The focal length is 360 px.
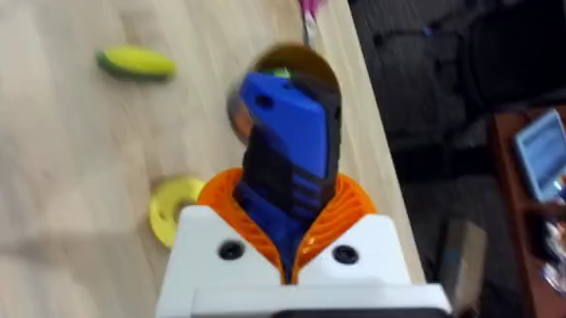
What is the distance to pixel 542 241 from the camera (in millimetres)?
1246

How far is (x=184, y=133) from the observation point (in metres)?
0.47

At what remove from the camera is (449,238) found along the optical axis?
6.514 ft

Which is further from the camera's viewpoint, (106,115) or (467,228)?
(467,228)

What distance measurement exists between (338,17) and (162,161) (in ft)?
1.33

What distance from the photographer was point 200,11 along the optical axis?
1.616ft

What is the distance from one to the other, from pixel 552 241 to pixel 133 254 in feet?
4.47

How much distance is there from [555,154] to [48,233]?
1565 millimetres

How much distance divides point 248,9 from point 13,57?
1.020 feet

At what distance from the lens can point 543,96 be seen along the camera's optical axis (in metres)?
1.51

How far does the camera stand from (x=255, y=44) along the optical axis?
537 millimetres

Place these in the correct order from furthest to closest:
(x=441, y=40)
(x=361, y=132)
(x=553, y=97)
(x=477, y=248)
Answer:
1. (x=441, y=40)
2. (x=477, y=248)
3. (x=553, y=97)
4. (x=361, y=132)

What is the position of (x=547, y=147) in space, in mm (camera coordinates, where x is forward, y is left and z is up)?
(1295, -948, 41)

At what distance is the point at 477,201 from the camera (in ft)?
7.84

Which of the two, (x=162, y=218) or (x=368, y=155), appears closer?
(x=162, y=218)

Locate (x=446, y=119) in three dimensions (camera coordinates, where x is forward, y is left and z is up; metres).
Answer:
(2.277, -1.034, 0.252)

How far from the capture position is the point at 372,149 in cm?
65.5

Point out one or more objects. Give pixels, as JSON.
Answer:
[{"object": "blue screwdriver", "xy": [289, 154]}]
